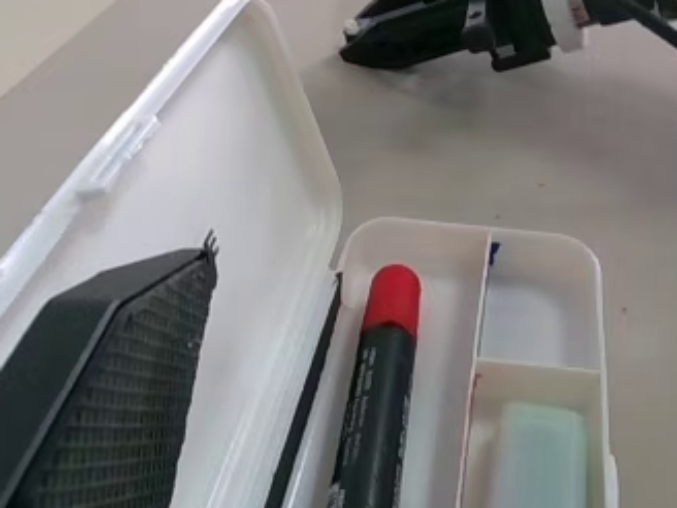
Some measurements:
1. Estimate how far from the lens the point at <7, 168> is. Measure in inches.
14.1 inches.
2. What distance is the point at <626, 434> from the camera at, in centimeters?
22.7 centimeters.
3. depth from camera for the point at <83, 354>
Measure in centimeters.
7.2 centimeters.
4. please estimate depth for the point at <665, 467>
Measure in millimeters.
218 millimeters.
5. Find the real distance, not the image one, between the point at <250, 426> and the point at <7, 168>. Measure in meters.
0.191 meters.
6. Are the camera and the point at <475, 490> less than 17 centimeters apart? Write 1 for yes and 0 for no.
0
